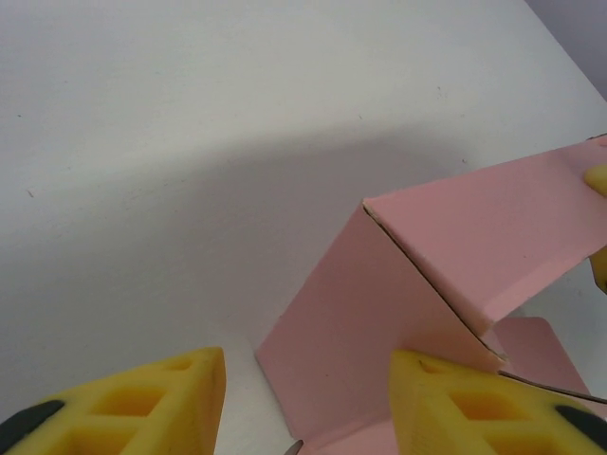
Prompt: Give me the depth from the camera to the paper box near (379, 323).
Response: 92 mm.

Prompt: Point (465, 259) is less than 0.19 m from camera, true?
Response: Yes.

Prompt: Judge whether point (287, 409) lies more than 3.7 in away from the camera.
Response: Yes.

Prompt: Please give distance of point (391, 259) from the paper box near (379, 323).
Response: 19 mm.

